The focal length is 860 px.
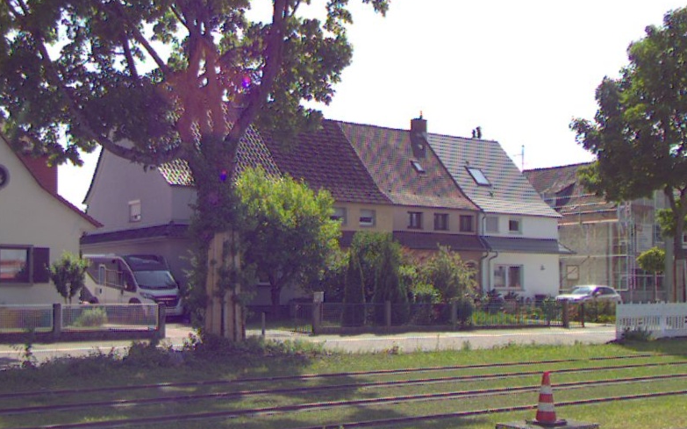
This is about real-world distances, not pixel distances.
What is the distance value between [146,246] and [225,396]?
90.2 feet

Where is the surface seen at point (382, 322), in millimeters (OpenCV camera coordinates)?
(1307, 3663, 30900)

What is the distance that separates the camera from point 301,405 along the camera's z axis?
34.7ft

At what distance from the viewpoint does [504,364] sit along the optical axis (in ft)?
53.6

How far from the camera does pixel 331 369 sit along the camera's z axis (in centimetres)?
1499

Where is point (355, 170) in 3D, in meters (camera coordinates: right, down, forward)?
(0.50, -2.16, 45.95)

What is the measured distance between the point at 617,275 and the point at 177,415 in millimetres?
51327

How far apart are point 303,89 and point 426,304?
15.0 m

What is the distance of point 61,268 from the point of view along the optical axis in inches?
1097

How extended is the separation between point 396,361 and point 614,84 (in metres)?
17.5

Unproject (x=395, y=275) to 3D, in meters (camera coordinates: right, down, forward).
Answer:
(1.74, 2.11, 31.47)

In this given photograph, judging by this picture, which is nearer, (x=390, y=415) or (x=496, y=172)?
(x=390, y=415)

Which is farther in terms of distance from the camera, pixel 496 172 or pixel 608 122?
pixel 496 172

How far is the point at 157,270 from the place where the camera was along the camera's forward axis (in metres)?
35.4

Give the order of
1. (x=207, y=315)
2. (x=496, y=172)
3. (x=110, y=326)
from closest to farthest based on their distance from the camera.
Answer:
(x=207, y=315) → (x=110, y=326) → (x=496, y=172)

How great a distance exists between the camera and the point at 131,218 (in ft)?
130

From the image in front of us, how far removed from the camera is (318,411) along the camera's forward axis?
10.2m

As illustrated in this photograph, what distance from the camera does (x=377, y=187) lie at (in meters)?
45.5

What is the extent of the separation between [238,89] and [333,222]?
2210 cm

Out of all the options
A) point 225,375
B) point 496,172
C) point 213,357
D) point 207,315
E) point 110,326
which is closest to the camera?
point 225,375

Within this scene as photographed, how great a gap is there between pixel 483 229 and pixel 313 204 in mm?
16667

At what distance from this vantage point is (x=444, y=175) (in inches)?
1993

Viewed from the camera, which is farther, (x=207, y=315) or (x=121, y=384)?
(x=207, y=315)
